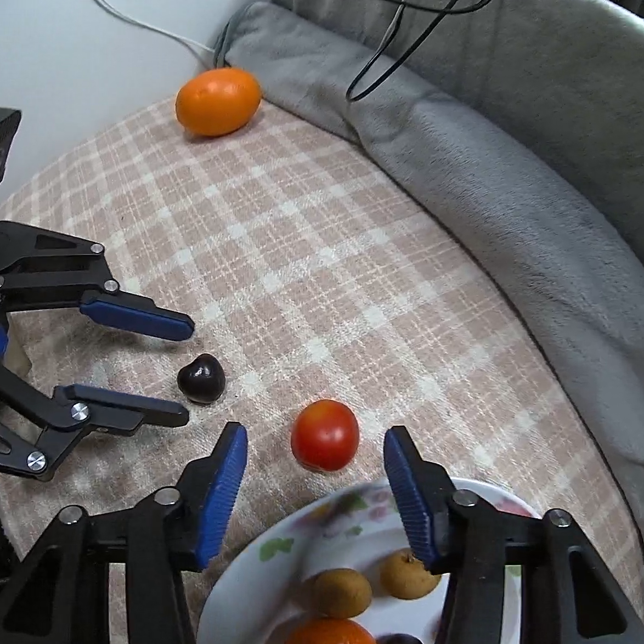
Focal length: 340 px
Going by the picture, should the small dark fruit at (201, 379) be shifted left or right to make it less off-centre?
[A] left [B] right
Answer: B
Would the test x > width / 2 evaluate to true for the small dark fruit at (201, 379)?
[A] no [B] yes
Answer: A
